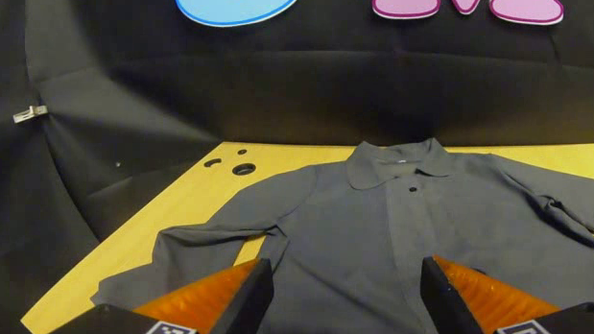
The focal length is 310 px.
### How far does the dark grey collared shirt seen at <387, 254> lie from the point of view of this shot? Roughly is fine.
38 cm

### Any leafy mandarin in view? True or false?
false

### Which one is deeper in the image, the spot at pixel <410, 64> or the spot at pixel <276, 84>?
the spot at pixel <276, 84>

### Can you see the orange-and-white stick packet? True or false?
false

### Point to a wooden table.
<185, 205>

